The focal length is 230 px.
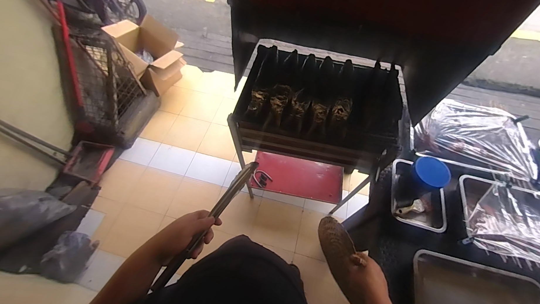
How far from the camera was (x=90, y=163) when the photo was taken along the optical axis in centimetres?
151.9

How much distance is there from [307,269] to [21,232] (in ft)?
4.886

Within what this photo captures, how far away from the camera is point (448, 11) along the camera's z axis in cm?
55.5

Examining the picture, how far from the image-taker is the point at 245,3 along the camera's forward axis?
1.965 feet

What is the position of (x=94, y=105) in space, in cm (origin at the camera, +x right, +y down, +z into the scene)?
(-124.0, -33.0, 161.6)

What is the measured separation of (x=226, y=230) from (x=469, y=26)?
144.8 centimetres

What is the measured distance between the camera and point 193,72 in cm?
220.4

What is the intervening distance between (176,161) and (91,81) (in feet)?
2.450

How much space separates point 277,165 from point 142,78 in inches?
49.88

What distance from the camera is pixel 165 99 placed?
1.992m

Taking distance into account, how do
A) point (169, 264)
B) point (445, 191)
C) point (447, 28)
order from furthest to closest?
1. point (445, 191)
2. point (447, 28)
3. point (169, 264)

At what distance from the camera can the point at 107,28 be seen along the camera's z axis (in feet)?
5.651

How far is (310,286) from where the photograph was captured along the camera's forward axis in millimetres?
1396

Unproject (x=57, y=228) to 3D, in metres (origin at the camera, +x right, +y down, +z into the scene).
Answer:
(-1.142, 0.410, 1.233)

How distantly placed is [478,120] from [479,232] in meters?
0.503

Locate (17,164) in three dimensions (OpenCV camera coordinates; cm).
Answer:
(-140.5, 6.9, 127.2)

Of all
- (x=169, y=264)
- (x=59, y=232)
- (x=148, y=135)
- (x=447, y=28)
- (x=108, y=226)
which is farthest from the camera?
(x=148, y=135)

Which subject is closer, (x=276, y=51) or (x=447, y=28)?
(x=447, y=28)

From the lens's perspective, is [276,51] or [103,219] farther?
[103,219]

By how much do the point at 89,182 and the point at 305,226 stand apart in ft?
4.770

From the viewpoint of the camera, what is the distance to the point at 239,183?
0.541 metres

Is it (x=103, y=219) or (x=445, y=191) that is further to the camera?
(x=103, y=219)

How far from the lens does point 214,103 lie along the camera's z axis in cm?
204.3
